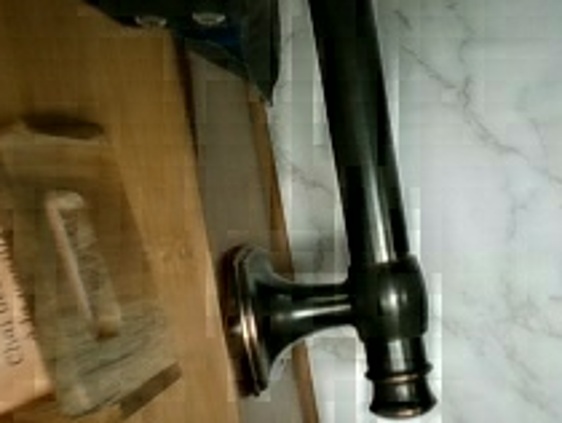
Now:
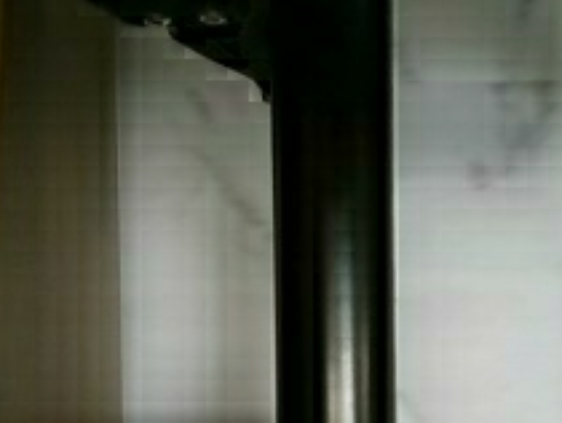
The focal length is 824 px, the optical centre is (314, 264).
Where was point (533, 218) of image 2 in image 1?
out of view
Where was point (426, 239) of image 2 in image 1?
out of view
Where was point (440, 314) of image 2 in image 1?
out of view
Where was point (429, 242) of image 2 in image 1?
out of view
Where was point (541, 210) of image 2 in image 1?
out of view
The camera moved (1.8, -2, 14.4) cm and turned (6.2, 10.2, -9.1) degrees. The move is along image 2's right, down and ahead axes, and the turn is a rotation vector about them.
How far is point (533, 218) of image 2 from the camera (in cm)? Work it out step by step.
Match in image 1: out of view, so can't triangulate
Estimated depth ≈ 22.2 cm
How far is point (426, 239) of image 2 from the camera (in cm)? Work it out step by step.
Match in image 1: out of view, so can't triangulate
Estimated depth ≈ 22.2 cm
